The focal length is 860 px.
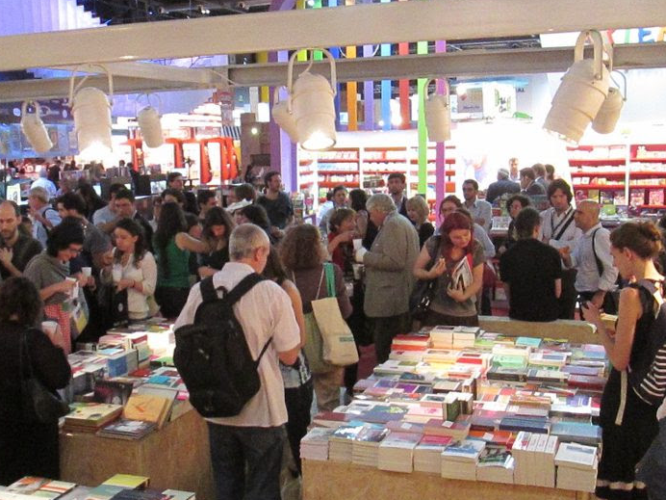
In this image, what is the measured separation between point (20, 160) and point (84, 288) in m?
14.3

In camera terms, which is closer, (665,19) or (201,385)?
(665,19)

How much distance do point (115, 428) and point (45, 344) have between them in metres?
0.58

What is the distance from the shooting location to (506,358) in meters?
4.79

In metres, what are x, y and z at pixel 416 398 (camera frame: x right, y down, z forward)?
(0.40, 0.72, 4.19)

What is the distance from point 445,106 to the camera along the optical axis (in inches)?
199

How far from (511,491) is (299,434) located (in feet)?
5.30

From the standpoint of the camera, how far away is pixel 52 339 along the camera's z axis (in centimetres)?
387

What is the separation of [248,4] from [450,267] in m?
16.9

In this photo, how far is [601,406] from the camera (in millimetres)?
4211

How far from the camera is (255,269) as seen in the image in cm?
381

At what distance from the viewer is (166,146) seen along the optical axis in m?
23.6

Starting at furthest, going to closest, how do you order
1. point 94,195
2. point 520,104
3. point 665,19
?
point 520,104 → point 94,195 → point 665,19

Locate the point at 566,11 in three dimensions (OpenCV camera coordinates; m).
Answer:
(0.72, -0.74, 2.75)

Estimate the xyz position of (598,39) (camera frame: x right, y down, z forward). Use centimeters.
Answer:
(89, -70, 297)

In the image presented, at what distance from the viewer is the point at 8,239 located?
226 inches

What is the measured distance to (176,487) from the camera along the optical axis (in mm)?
4437

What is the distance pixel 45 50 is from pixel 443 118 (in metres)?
2.43

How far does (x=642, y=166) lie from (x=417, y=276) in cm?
1091

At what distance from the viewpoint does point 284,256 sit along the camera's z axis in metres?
5.22

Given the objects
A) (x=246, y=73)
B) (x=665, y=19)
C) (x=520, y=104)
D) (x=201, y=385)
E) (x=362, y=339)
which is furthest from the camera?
(x=520, y=104)

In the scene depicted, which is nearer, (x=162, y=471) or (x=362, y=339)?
(x=162, y=471)

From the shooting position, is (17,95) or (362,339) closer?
(17,95)
